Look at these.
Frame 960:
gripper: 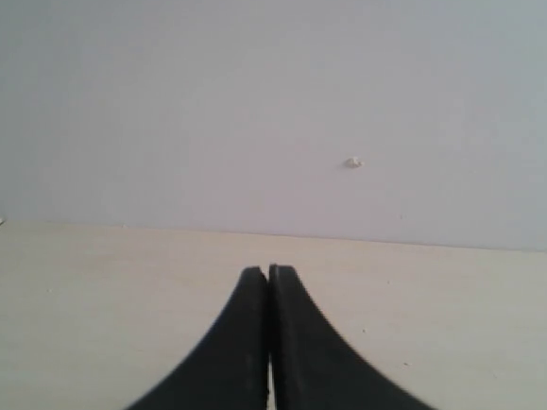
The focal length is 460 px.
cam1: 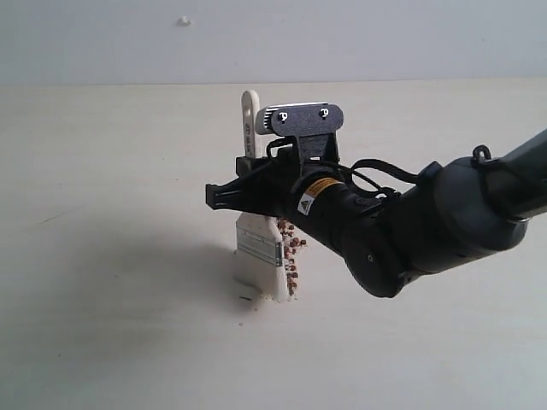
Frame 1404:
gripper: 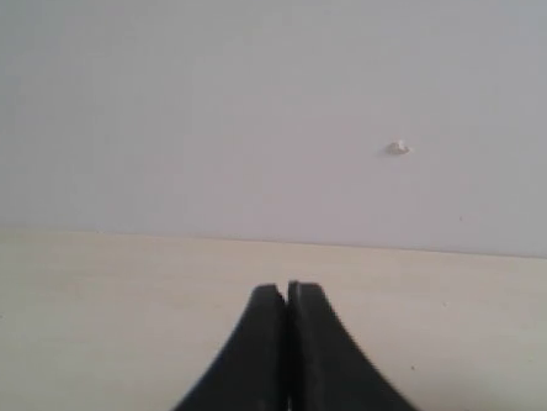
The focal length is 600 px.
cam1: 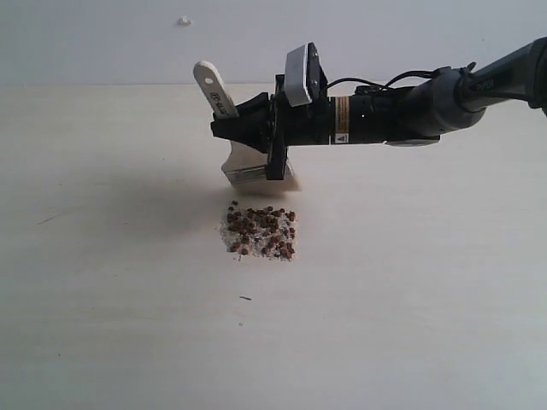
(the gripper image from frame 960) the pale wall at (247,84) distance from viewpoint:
60.0cm
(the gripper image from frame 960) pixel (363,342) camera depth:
50.2cm
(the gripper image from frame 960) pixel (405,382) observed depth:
45.1cm
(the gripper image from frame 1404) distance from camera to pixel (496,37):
59.4cm
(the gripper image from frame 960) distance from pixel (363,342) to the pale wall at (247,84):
34.2cm
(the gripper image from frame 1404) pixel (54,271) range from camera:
63.0cm
